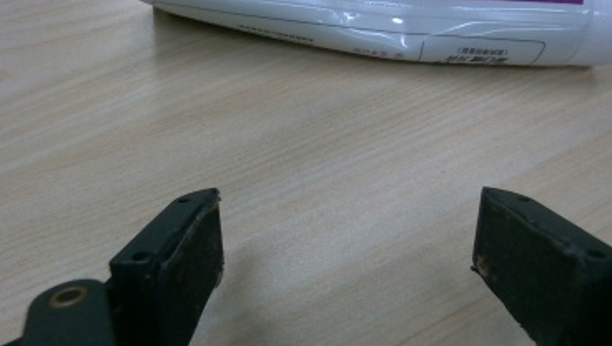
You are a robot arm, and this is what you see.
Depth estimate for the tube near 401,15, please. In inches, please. 5.6 in
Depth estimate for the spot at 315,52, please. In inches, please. 6.3 in
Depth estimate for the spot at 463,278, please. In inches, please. 4.4 in
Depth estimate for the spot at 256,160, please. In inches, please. 5.1 in
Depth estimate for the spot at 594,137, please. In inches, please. 5.3 in
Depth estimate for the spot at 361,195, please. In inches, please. 4.9 in
